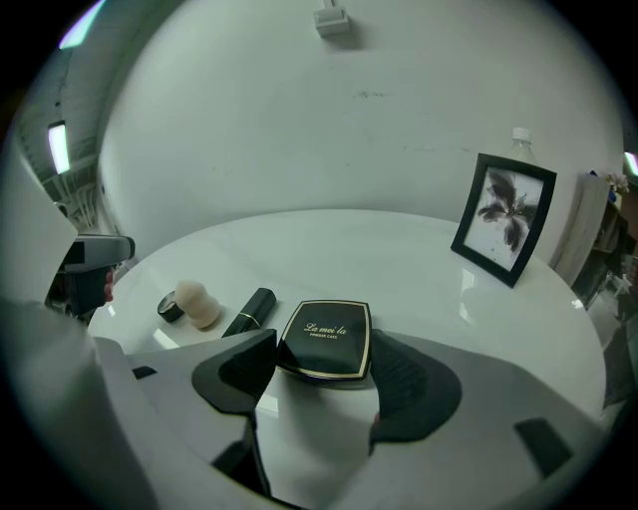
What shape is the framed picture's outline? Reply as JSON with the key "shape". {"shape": "rectangle"}
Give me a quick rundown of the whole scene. A gripper is reaching over a glossy white table against a plain pale wall, with a black powder case between its jaws. A beige sponge and a couple of small black cosmetic items sit to the left, and a black-framed flower picture stands on the right with a clear bottle behind it. Ceiling lights show at the upper left and there's some clutter off to the far right.
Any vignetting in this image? Yes, the corners go black around the round fisheye view.
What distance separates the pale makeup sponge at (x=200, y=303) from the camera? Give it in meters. Somewhere near 0.130 metres.
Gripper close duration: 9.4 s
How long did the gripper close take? The gripper close took 9.4 s.
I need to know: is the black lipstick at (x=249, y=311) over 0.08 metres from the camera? yep
